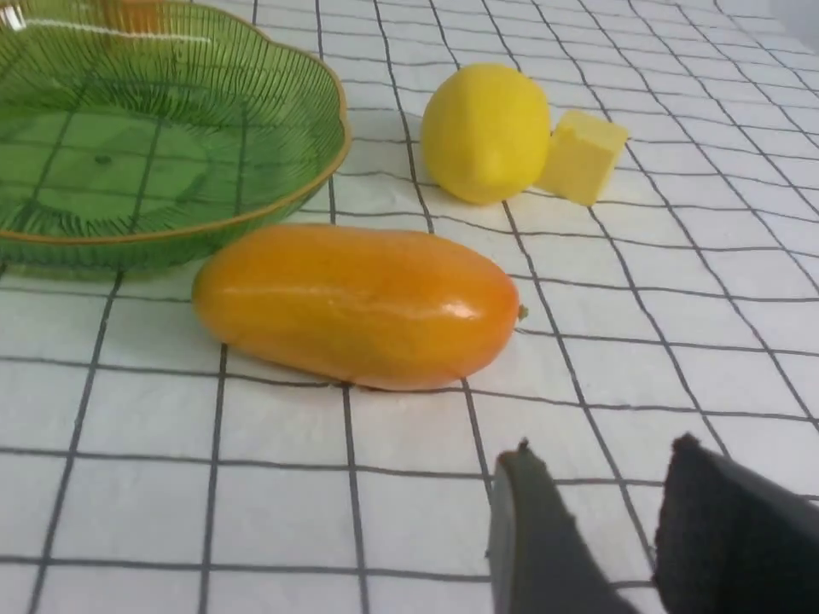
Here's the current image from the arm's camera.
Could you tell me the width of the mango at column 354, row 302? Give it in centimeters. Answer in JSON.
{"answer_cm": 5.7}
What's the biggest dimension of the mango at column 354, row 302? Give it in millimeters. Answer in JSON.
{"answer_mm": 116}
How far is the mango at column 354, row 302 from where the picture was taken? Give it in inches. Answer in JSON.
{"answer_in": 10.4}
